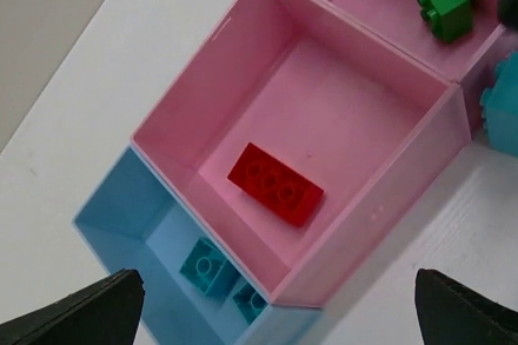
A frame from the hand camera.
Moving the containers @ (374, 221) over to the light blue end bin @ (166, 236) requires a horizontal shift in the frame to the left.
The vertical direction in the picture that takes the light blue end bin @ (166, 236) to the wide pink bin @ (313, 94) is up.
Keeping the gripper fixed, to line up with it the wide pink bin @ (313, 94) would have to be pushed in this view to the left.
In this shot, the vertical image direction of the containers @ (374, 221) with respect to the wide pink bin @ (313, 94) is down.
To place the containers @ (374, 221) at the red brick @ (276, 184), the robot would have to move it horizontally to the left in the image.
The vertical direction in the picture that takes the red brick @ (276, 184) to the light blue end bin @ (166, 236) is down.
